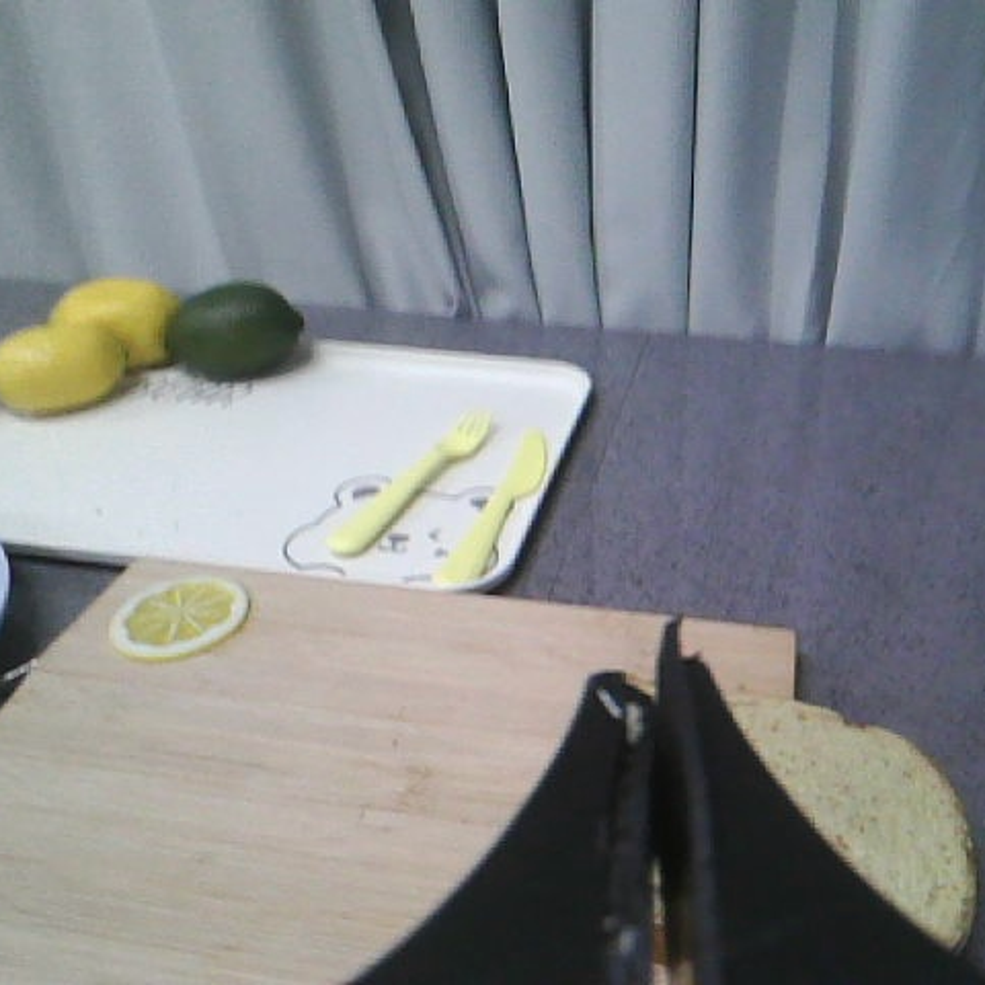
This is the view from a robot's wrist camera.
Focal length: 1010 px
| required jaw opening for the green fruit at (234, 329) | 0.086 m |
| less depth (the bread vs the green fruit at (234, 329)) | the bread |
